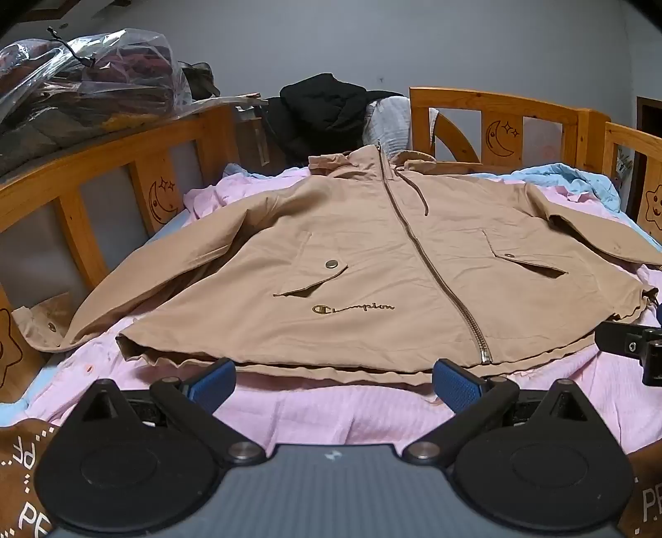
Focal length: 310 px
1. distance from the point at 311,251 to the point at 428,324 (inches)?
About 7.4 in.
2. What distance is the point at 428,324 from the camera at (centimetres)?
The point at 428,324 sits about 26.3 cm away.
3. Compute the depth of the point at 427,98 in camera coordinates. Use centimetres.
Depth: 64.7 cm.
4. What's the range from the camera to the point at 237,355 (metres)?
0.218 m, roughly.
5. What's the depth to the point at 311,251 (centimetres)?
Looks like 39.1 cm.
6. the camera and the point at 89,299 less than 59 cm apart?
Yes
